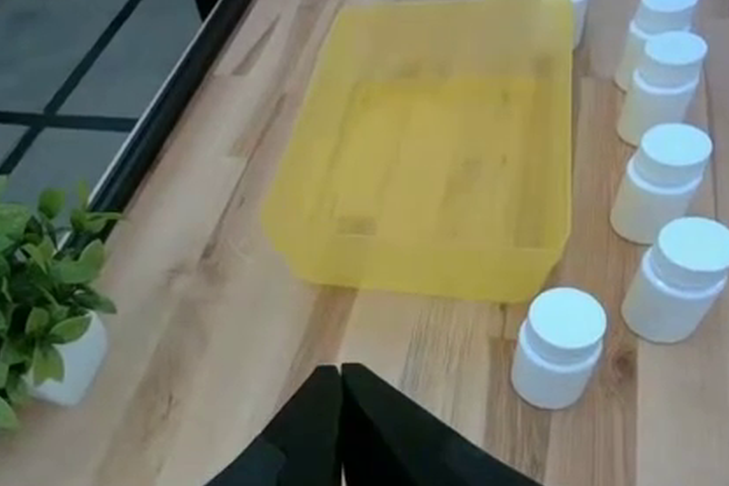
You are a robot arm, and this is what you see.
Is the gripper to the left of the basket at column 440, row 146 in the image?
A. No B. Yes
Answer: B
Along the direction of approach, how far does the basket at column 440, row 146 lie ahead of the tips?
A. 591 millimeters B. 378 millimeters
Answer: B
